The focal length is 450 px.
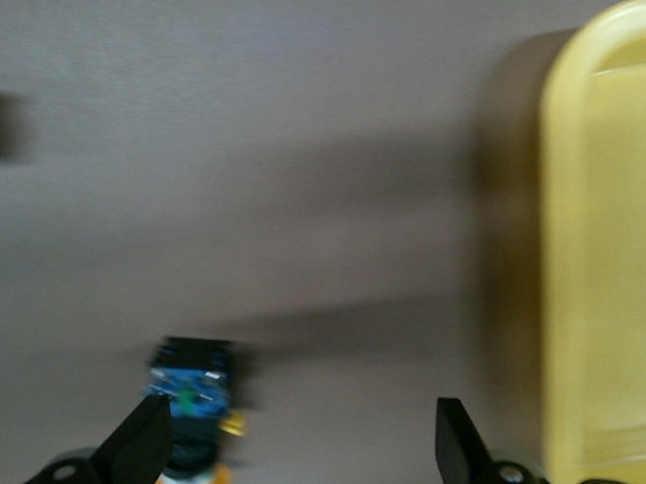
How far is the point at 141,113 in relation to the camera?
0.642 feet

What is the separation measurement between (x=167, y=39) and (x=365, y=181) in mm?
102

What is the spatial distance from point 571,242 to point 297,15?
147 millimetres

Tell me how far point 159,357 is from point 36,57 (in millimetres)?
137

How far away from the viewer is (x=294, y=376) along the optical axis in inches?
9.17

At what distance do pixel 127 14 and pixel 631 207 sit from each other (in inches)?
9.46

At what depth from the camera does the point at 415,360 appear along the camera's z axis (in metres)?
0.232

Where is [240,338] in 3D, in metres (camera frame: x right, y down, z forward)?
(-0.041, 0.048, 0.226)

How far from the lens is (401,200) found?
0.208m

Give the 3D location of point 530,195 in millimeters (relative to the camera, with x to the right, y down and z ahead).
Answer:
(97, -22, 208)

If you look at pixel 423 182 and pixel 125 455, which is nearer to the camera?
pixel 125 455

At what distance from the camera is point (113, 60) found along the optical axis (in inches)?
7.46

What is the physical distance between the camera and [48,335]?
0.223 metres

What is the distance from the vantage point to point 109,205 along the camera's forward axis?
0.677 feet

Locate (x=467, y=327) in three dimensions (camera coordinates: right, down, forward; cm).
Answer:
(7.4, 4.3, 22.6)

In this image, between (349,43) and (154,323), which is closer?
(349,43)

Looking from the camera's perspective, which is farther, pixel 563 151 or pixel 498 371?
pixel 498 371

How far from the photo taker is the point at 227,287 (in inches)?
8.60

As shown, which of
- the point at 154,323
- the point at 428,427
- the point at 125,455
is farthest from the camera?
the point at 428,427

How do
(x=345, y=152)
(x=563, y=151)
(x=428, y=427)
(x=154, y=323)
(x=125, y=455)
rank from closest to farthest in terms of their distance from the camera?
(x=125, y=455) → (x=563, y=151) → (x=345, y=152) → (x=154, y=323) → (x=428, y=427)

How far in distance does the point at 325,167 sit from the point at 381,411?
133 mm

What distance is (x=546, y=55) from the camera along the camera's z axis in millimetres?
191

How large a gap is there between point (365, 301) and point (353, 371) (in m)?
0.040
